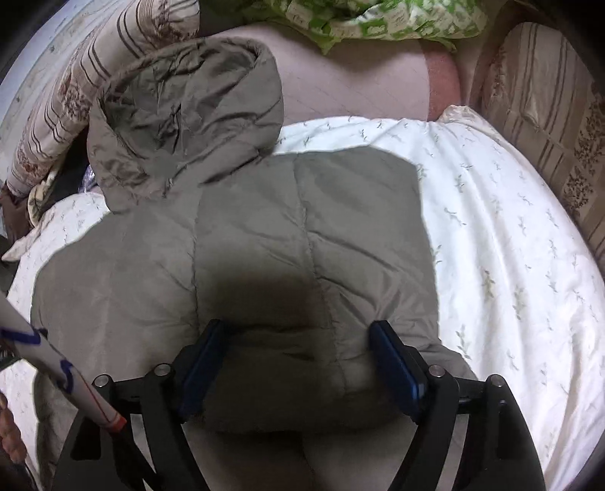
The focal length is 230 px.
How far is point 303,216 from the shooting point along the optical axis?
13.6cm

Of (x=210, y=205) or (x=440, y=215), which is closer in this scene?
(x=210, y=205)

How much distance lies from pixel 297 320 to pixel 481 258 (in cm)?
17.4

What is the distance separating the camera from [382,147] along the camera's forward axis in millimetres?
259

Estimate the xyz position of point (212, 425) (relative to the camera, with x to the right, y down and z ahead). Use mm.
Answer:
(-43, 82, 89)

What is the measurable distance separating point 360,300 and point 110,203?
0.310 meters

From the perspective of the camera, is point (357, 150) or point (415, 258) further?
point (357, 150)

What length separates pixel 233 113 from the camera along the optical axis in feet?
0.696

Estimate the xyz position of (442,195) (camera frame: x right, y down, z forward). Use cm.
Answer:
(14.9, -6.8, 20.4)

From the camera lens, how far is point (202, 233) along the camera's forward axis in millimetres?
143

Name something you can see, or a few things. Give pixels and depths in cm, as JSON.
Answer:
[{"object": "pink blanket", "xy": [359, 83], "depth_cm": 27.9}]

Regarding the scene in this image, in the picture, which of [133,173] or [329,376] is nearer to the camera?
[329,376]

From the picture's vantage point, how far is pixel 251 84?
0.202 meters

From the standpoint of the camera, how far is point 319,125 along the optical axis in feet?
0.996

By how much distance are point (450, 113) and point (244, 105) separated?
14.09 inches

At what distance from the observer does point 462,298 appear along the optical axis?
151mm

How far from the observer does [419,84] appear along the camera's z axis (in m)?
0.273

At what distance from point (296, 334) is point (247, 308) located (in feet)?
0.093
